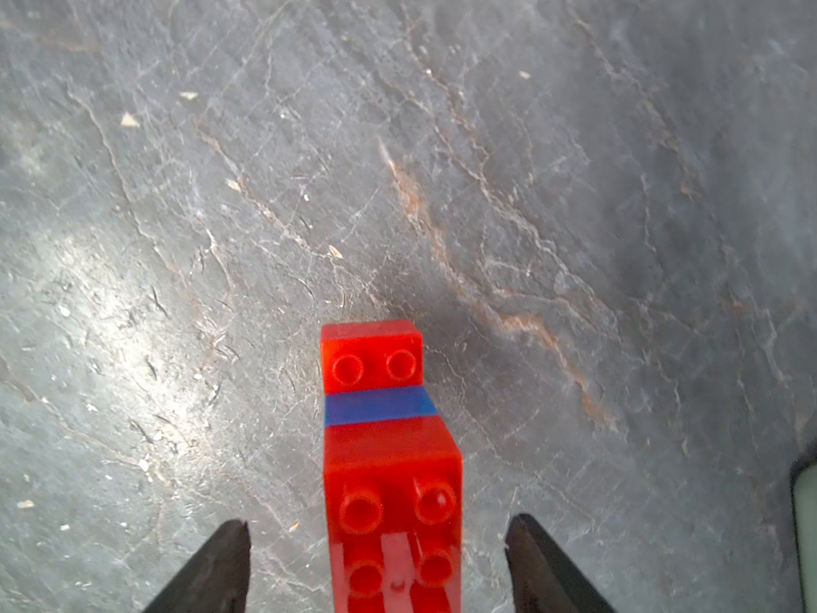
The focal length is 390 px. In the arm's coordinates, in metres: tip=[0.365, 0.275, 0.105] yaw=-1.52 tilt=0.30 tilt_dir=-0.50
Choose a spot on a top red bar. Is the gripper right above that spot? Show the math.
Top red bar: at (395, 538)
Spot straight below the gripper: (380, 553)
Error right in the picture: about 0.002 m
Error up in the picture: about 0.009 m
Picture right, in the arm's axes = (cos(yaw), sin(yaw)) = (cos(-1.52), sin(-1.52)) = (0.051, -0.999)
Picture up, in the arm's axes = (-sin(yaw), cos(yaw)) = (0.999, 0.051)
Move = error right * picture right + error up * picture up = 0.002 * (0.051, -0.999) + 0.009 * (0.999, 0.051) = (0.009, -0.002) m
Target = tip + move = (0.365, 0.275) + (0.009, -0.002) = (0.374, 0.273) m
Length of the move = sqrt(0.009^2 + (-0.002)^2) = 0.009 m
Lined up (within 0.02 m)? 0.009 < 0.02, so yes
